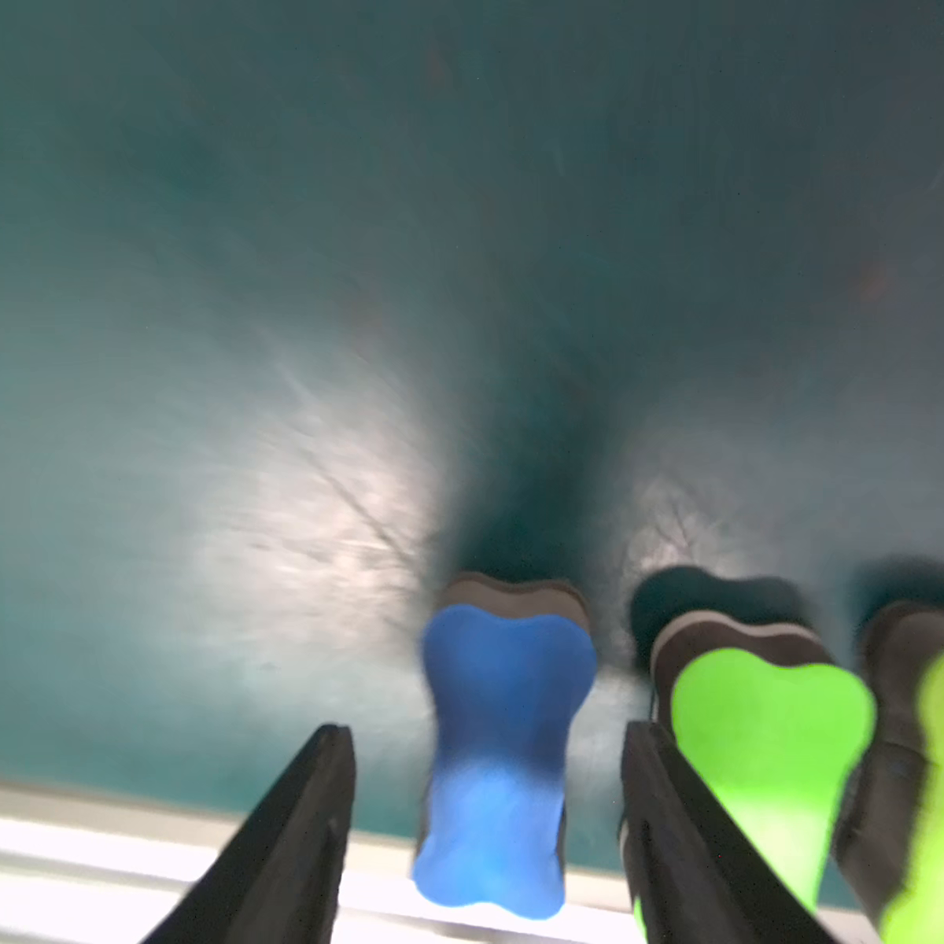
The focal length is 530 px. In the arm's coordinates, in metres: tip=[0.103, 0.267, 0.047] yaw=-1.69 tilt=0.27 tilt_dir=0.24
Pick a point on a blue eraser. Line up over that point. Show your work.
Blue eraser: at (507, 679)
Going straight down, the gripper lands at: (496, 704)
Offset right in the image ≈ 0.002 m
Offset up in the image ≈ 0.005 m
Image right, in the arm's axes = (cos(yaw), sin(yaw)) = (cos(-1.69), sin(-1.69)) = (-0.119, -0.993)
Image up, in the arm's axes = (-sin(yaw), cos(yaw)) = (0.993, -0.119)
Move = offset right * image right + offset up * image up = 0.002 * (-0.119, -0.993) + 0.005 * (0.993, -0.119) = (0.005, -0.003) m
Goal = tip + move = (0.103, 0.267) + (0.005, -0.003) = (0.108, 0.264) m
Length of the move = sqrt(0.005^2 + (-0.003)^2) = 0.006 m
Lined up to begin with (within 0.02 m)? 0.006 < 0.02, so yes
